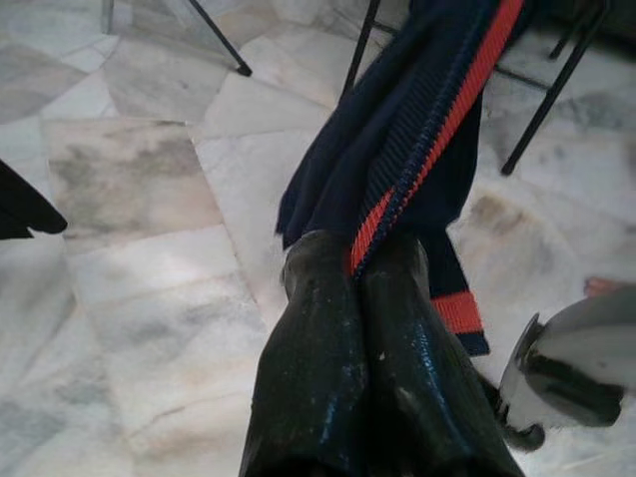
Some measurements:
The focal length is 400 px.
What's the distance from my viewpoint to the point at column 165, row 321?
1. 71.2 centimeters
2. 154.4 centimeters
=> 1.
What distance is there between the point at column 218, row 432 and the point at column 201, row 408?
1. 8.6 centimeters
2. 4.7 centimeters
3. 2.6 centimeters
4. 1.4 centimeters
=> 2.
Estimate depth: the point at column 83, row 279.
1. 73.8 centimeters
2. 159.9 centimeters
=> 1.
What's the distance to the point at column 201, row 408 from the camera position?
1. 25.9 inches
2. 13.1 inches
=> 1.
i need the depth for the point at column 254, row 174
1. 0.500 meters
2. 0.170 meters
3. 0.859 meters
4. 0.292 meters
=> 3.
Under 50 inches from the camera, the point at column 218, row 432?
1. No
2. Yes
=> 2.
